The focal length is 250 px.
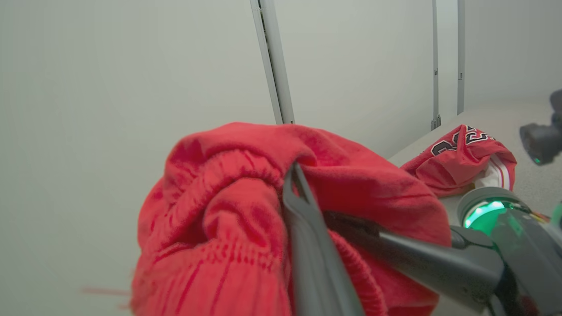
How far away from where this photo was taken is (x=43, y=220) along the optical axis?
1.573ft

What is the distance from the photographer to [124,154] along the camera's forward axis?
0.54 m

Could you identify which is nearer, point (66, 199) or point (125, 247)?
point (66, 199)

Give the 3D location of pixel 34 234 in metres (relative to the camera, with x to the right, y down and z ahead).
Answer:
(-0.485, 0.151, 0.474)

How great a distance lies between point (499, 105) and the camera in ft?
3.17

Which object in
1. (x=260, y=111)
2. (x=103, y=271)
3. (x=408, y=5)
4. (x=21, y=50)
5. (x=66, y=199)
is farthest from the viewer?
(x=408, y=5)

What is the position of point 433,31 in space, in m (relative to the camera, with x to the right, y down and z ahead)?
(0.816, -0.681, 1.261)

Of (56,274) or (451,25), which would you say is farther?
(451,25)

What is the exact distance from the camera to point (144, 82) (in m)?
0.54

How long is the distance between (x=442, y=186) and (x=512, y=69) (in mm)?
1017

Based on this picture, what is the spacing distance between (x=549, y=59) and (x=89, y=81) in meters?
1.57

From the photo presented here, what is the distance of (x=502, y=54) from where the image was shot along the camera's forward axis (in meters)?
1.05

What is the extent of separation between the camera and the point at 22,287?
0.47 metres

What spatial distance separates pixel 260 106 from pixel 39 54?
486 millimetres

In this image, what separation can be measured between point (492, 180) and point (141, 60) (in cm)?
73.3

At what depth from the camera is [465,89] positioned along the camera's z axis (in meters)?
1.24

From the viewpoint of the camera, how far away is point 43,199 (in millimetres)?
473

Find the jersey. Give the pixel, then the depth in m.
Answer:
[467, 158], 0.433 m
